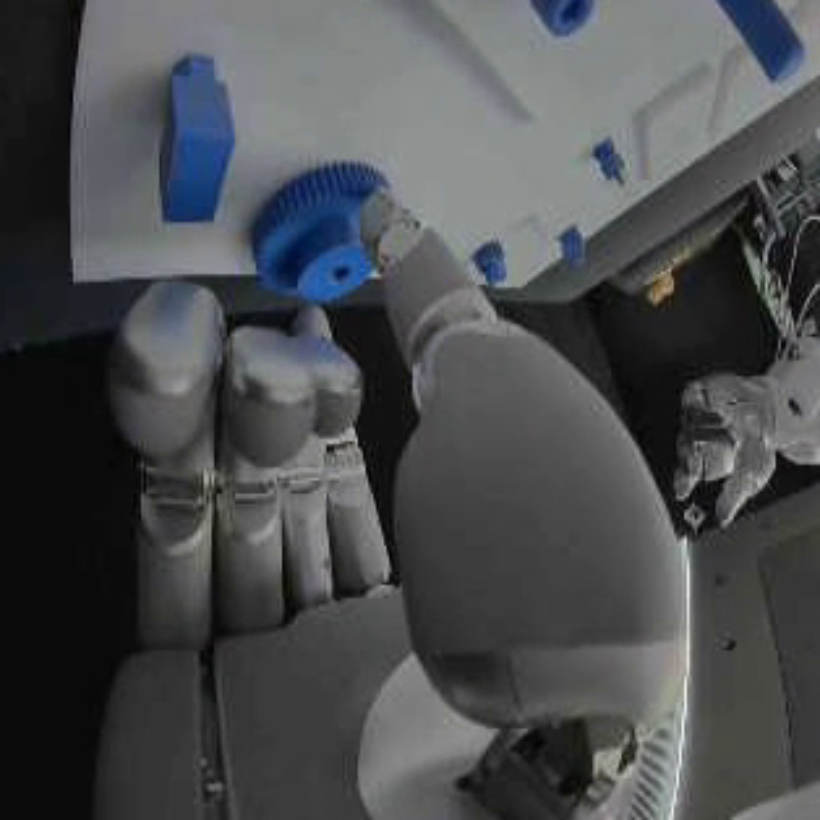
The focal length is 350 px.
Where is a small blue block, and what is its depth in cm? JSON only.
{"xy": [194, 137], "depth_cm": 5.2}
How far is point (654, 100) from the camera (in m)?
0.133
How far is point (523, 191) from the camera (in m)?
0.183
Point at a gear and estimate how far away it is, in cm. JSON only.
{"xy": [319, 231], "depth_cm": 11.7}
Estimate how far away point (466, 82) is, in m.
0.099
